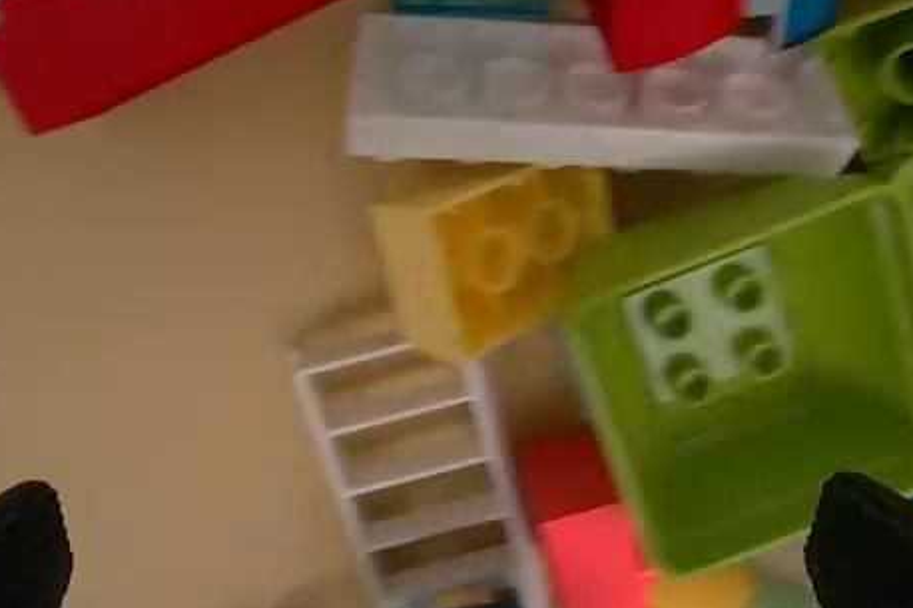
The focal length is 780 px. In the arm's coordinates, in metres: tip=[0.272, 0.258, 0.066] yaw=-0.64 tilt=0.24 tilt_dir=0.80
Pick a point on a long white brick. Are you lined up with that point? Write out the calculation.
Long white brick: pixel (601, 98)
Going straight down, the gripper lands at: (430, 347)
Offset right in the image: about 0.033 m
Offset up in the image: about 0.048 m
Image right, in the arm's axes = (cos(yaw), sin(yaw)) = (cos(-0.64), sin(-0.64)) = (0.802, -0.597)
Image up, in the arm's axes = (-sin(yaw), cos(yaw)) = (0.597, 0.802)
Move = offset right * image right + offset up * image up = 0.033 * (0.802, -0.597) + 0.048 * (0.597, 0.802) = (0.055, 0.019) m
Goal = tip + move = (0.272, 0.258) + (0.055, 0.019) = (0.327, 0.277) m
Distance to move = sqrt(0.055^2 + 0.019^2) = 0.058 m
Lined up (within 0.02 m)? 0.058 >= 0.02, so no
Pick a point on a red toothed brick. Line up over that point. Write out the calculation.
Red toothed brick: pixel (172, 4)
Going straight down, the gripper lands at: (430, 347)
Offset right in the image: about -0.045 m
Offset up in the image: about 0.065 m
Image right, in the arm's axes = (cos(yaw), sin(yaw)) = (cos(-0.64), sin(-0.64)) = (0.802, -0.597)
Image up, in the arm's axes = (-sin(yaw), cos(yaw)) = (0.597, 0.802)
Move = offset right * image right + offset up * image up = -0.045 * (0.802, -0.597) + 0.065 * (0.597, 0.802) = (0.003, 0.079) m
Goal = tip + move = (0.272, 0.258) + (0.003, 0.079) = (0.275, 0.337) m
Distance to move = sqrt(0.003^2 + 0.079^2) = 0.079 m
Already lined up (within 0.02 m)? 0.079 >= 0.02, so no
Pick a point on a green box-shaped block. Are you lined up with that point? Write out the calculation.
Green box-shaped block: pixel (778, 371)
Going straight down, the gripper lands at: (430, 347)
Offset right in the image: about 0.076 m
Offset up in the image: about -0.010 m
Image right, in the arm's axes = (cos(yaw), sin(yaw)) = (cos(-0.64), sin(-0.64)) = (0.802, -0.597)
Image up, in the arm's axes = (-sin(yaw), cos(yaw)) = (0.597, 0.802)
Move = offset right * image right + offset up * image up = 0.076 * (0.802, -0.597) + (-0.010) * (0.597, 0.802) = (0.055, -0.053) m
Goal = tip + move = (0.272, 0.258) + (0.055, -0.053) = (0.327, 0.205) m
Distance to move = sqrt(0.055^2 + (-0.053)^2) = 0.076 m
Lined up (within 0.02 m)? 0.076 >= 0.02, so no
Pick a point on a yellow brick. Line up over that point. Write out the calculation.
Yellow brick: pixel (479, 262)
Going straight down, the gripper lands at: (430, 347)
Offset right in the image: about 0.010 m
Offset up in the image: about 0.017 m
Image right, in the arm's axes = (cos(yaw), sin(yaw)) = (cos(-0.64), sin(-0.64)) = (0.802, -0.597)
Image up, in the arm's axes = (-sin(yaw), cos(yaw)) = (0.597, 0.802)
Move = offset right * image right + offset up * image up = 0.010 * (0.802, -0.597) + 0.017 * (0.597, 0.802) = (0.018, 0.008) m
Goal = tip + move = (0.272, 0.258) + (0.018, 0.008) = (0.290, 0.266) m
Distance to move = sqrt(0.018^2 + 0.008^2) = 0.01970 m
Already lined up (within 0.02 m)? 0.01970 < 0.02, so yes
